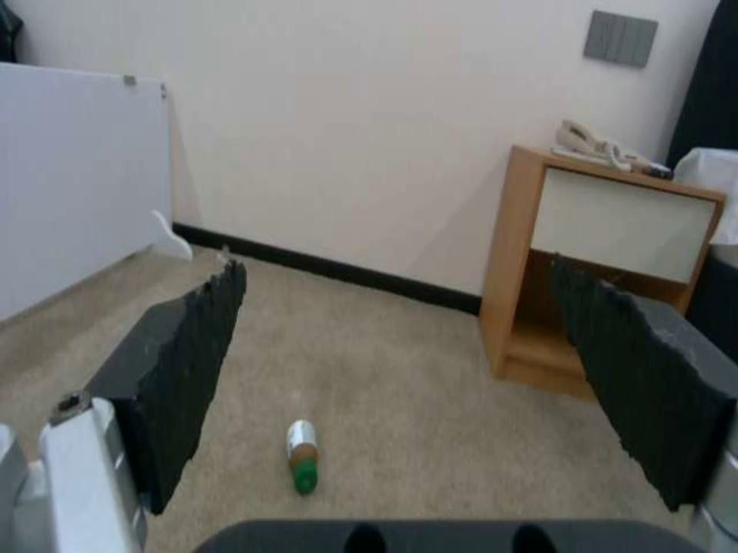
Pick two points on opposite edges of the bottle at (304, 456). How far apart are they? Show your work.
Physical size ≈ 5.1 cm
Edges: (288, 459), (318, 455)
Apparent size = √((318 - 288)² + (459 - 455)²) = 30 px
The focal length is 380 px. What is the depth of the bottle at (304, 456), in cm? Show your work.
Depth = focal length · physical size / apparent size = 380 · 5.1 / 30 = 64.6 cm
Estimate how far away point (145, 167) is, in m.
1.169
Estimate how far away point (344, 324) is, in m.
1.078
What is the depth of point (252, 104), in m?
1.205
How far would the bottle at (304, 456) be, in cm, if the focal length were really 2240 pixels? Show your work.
Depth = focal length · physical size / apparent size = 2240 · 5.1 / 30 = 380.8 cm
